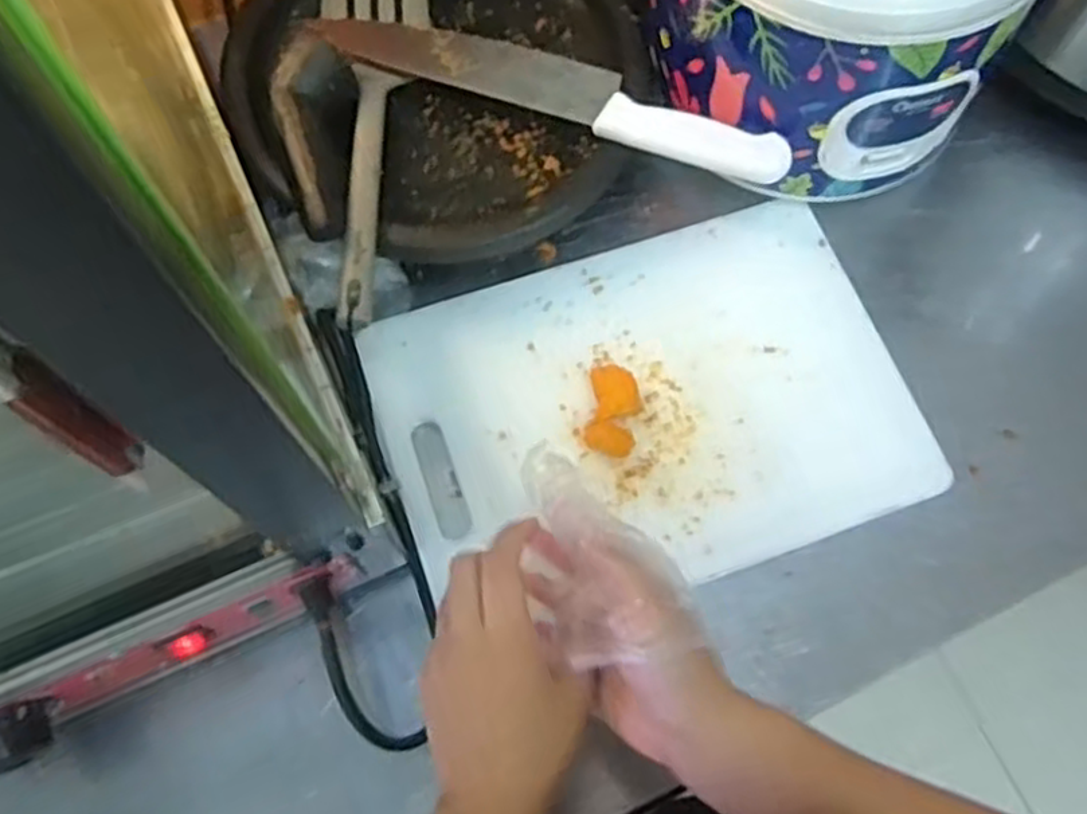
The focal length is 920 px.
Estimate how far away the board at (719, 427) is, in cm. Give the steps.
Endpoints: (396, 494), (885, 344)
Real size ≈ 35.0 cm
Size in pixels = √((885 − 396)² + (494 − 344)²) = 511 px
Depth = focal length × real size ÷ size in pixels = 920 × 35.0 ÷ 511 = 63.0 cm
